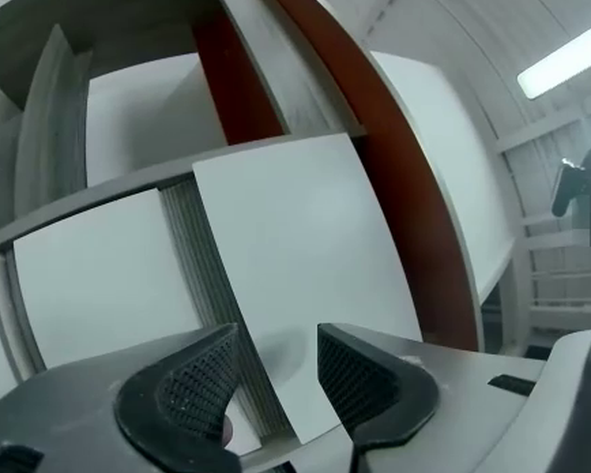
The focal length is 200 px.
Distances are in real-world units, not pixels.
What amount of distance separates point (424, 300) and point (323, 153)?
0.160 metres

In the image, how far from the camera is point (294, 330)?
0.367 feet

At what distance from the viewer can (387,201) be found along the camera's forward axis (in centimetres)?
17.6

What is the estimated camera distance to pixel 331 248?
0.412ft

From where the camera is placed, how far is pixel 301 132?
0.143 m

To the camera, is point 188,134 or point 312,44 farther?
point 188,134

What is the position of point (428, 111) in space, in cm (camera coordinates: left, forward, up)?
(-73.1, 91.4, 65.6)

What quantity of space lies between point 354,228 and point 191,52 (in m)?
0.708

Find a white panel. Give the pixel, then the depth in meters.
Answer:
(296,236), 0.119 meters

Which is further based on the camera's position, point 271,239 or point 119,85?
point 119,85

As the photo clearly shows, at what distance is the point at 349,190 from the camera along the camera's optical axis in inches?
5.41

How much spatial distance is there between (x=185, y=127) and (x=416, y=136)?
22.03 inches

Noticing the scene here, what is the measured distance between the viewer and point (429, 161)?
13.4 centimetres

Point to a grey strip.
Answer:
[196, 251]

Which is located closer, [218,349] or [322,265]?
[218,349]

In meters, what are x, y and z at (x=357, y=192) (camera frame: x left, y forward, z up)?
(-0.043, 0.139, 0.030)

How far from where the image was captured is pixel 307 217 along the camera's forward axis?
0.403 ft

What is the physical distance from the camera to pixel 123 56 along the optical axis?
33.0cm

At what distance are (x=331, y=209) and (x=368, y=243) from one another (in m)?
0.034
